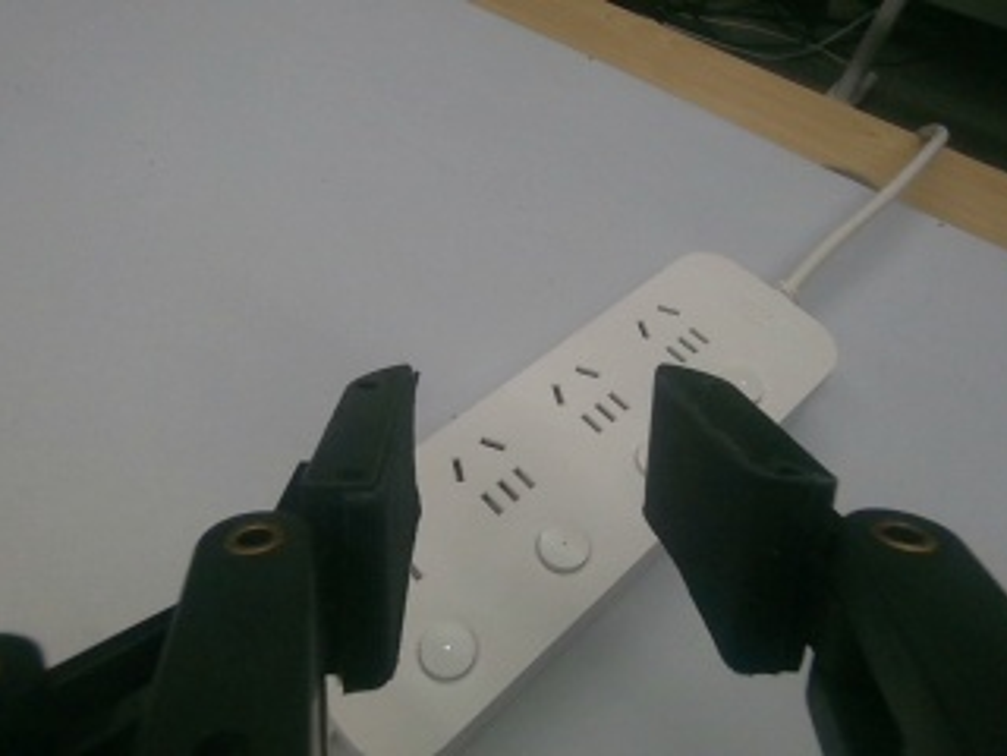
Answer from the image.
(1) Which 3D move takes the round button @ (448, 647) to the power strip @ (536, 537), stated as camera left/right, up/down and forward/back distances? [centimeters] Positive means right and up and forward. Return JSON.
Solution: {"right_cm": 2.4, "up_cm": 2.3, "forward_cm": 2.0}
(2) Is the round button narrower than a width of 2.7 centimeters? Return JSON.
Solution: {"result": true}
